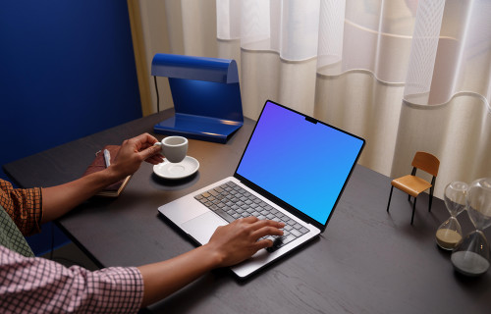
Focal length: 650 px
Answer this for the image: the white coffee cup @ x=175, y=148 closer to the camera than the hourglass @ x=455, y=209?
No.
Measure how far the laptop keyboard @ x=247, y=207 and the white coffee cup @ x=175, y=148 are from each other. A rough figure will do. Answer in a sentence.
It comes to 23 cm.
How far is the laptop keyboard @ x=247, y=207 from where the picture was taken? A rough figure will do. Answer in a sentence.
The camera is 135 cm from the laptop keyboard @ x=247, y=207.
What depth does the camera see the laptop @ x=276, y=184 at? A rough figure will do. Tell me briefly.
Roughly 137 cm.
